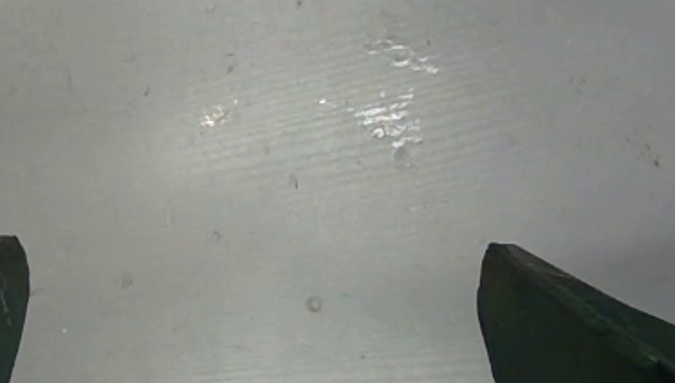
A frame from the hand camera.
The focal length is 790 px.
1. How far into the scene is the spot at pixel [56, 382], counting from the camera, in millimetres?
322 mm
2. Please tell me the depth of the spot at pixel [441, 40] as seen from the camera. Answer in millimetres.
287 mm
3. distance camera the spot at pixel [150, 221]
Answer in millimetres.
311 mm
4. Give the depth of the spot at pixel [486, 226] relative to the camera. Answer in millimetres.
286 mm
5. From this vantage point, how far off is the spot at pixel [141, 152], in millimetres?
311 mm
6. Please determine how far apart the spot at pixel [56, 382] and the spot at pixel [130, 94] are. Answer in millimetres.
124 mm
